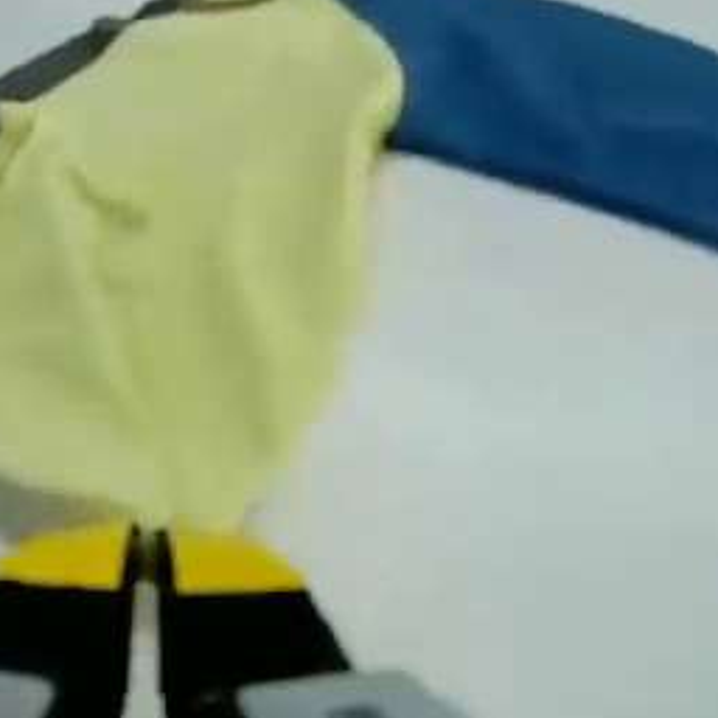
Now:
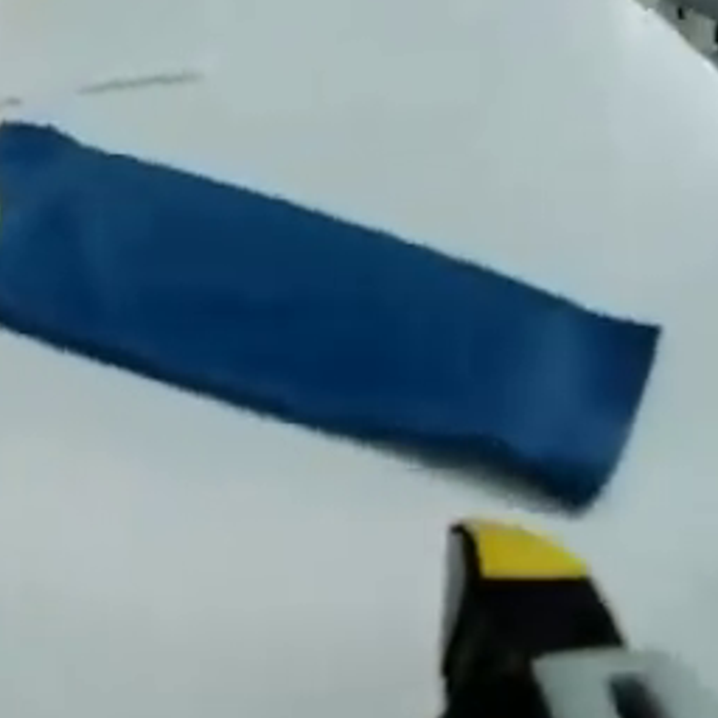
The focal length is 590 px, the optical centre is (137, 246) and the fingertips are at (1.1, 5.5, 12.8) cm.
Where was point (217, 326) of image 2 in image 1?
[697, 172]
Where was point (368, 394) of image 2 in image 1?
out of view
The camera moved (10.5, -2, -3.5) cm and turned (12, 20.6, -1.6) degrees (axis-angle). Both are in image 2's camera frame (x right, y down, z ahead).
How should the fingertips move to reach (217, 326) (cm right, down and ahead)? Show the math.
In image 1: (697, 172)
Lens distortion: too large to triangulate
Estimated depth ≈ 23.2 cm
Right of the camera = (x - centre x) · depth / focal length = (217 - 137) · 23.2 / 590 = 3.1 cm
Down from the camera = (y - centre y) · depth / focal length = (326 - 246) · 23.2 / 590 = 3.1 cm
Offset = (right, down, depth) - fingertips = (3.1, 3.1, 23.2) - (1.1, 5.5, 12.8) = (2.0, -2.4, 10.4) cm
Between the fingers? no
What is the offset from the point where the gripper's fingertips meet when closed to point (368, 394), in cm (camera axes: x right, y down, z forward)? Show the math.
In image 1: out of view, so can't triangulate
Estimated depth ≈ 18.6 cm
Right of the camera ≈ 7.9 cm
Down from the camera ≈ 5.0 cm
Offset = (right, down, depth) - fingertips = (7.9, 5.0, 18.6) - (1.1, 5.5, 12.8) = (6.8, -0.5, 5.8) cm
Between the fingers? no
